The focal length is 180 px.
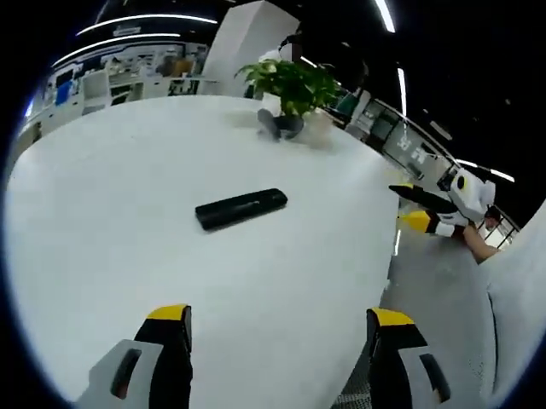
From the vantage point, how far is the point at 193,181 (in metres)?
0.273

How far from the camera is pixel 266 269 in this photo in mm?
212

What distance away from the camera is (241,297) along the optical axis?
176mm

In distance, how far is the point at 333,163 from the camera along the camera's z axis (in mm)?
577

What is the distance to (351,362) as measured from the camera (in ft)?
0.498

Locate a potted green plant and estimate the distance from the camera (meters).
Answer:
(293, 85), 0.486 meters

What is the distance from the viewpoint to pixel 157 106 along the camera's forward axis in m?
0.492

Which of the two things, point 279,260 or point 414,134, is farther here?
point 414,134

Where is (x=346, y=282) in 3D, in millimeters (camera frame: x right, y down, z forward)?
(93, 92, 239)

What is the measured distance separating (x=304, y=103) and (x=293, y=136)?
12.9cm

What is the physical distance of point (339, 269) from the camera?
9.90 inches

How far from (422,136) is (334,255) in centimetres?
573.0

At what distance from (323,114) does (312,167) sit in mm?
243

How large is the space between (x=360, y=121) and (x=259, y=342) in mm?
5924

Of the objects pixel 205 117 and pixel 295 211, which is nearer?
pixel 295 211

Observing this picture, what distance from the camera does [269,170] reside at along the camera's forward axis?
14.95 inches

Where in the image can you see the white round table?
[102, 213]

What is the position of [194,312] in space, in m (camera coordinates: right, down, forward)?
(-0.086, 0.091, 0.145)

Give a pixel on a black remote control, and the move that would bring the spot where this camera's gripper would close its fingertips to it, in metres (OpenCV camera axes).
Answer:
[241,209], offset (-0.054, -0.064, 0.125)

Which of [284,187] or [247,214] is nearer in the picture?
[247,214]
